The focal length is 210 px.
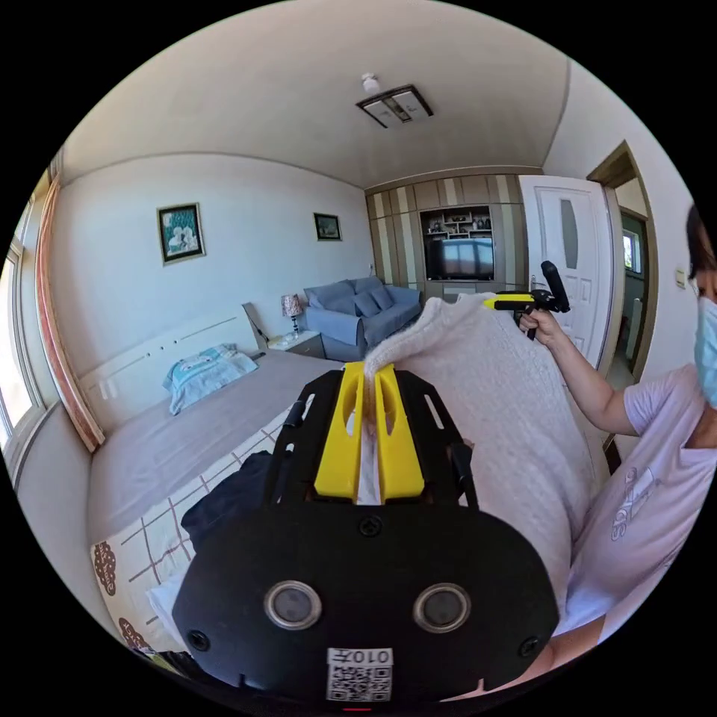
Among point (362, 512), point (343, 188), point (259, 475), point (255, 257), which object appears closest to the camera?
point (362, 512)

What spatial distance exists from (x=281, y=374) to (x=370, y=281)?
120.42 inches

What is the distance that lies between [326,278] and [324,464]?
3.677 meters

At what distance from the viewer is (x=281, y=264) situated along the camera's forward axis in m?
2.643

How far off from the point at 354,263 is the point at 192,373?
3.483m

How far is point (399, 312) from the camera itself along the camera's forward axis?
11.465ft

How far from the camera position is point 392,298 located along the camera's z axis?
164.25 inches

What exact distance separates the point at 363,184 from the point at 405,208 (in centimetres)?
110.9

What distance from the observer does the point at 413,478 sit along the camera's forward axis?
6.4 cm

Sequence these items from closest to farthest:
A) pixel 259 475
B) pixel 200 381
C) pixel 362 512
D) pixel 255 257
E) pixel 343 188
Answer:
pixel 362 512 < pixel 259 475 < pixel 200 381 < pixel 255 257 < pixel 343 188

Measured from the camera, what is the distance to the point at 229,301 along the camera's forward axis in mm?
2146

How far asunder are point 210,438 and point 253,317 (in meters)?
1.842

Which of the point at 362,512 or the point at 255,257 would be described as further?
the point at 255,257

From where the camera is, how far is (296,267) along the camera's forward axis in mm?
2870

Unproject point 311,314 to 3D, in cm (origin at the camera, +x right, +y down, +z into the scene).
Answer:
(-67.1, -71.7, 281.7)

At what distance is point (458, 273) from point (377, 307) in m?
1.873

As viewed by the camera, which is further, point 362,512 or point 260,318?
point 260,318

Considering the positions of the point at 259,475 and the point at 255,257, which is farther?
the point at 255,257

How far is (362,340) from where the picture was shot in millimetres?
2615

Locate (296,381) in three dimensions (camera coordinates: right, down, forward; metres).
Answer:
(-0.476, 0.115, 1.515)

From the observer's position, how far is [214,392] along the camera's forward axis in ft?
5.027

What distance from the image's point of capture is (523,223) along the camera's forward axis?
254.7 centimetres

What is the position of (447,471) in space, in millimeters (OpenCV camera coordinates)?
(31, 37, 65)
